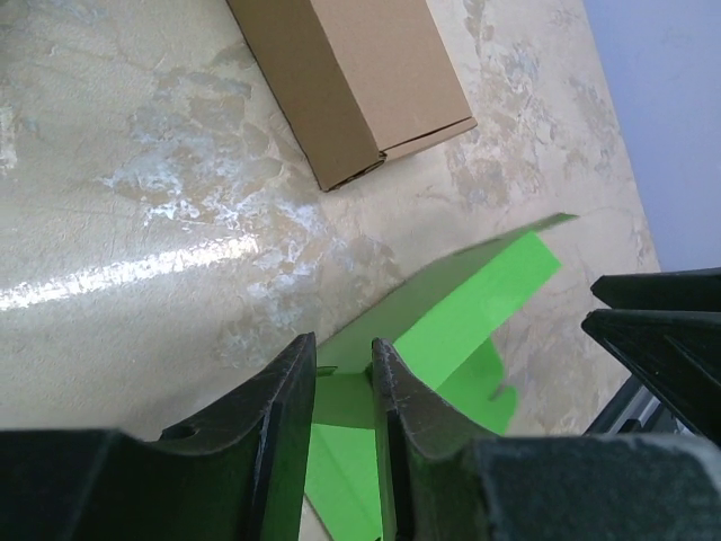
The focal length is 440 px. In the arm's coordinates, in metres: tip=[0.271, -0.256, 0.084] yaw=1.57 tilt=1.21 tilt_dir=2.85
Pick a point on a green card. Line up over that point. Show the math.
Green card: at (473, 304)
Going straight down, the gripper lands at: (253, 359)
Error right in the picture ≈ 0.059 m
Error up in the picture ≈ 0.020 m
Picture right, in the arm's axes = (cos(yaw), sin(yaw)) = (cos(1.57), sin(1.57)) = (0.001, 1.000)
Picture up, in the arm's axes = (-sin(yaw), cos(yaw)) = (-1.000, 0.001)
Move = error right · picture right + error up · picture up = 0.059 · (0.001, 1.000) + 0.020 · (-1.000, 0.001) = (-0.020, 0.059) m
New position = tip + move = (0.271, -0.256) + (-0.020, 0.059) = (0.251, -0.197) m
Length of the move = √((-0.020)² + 0.059²) = 0.062 m
Lined up before moving (within 0.02 m)? 0.062 ≥ 0.02, so no
